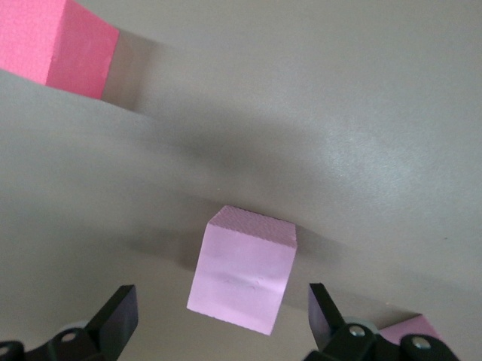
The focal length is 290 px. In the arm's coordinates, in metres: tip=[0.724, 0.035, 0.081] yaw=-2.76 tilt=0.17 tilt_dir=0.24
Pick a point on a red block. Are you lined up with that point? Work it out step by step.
Red block: at (54, 45)
Where the gripper would land: (232, 269)
Error right in the image ~ -0.117 m
Error up in the image ~ 0.149 m
Image right, in the arm's axes = (cos(yaw), sin(yaw)) = (cos(-2.76), sin(-2.76)) = (-0.928, -0.372)
Image up, in the arm's axes = (-sin(yaw), cos(yaw)) = (0.372, -0.928)
Move = error right * image right + error up * image up = -0.117 * (-0.928, -0.372) + 0.149 * (0.372, -0.928) = (0.164, -0.095) m
Target = tip + move = (0.724, 0.035) + (0.164, -0.095) = (0.888, -0.060) m
Length of the move = sqrt(0.164**2 + (-0.095)**2) = 0.190 m
Lined up (within 0.02 m)? 0.190 >= 0.02, so no
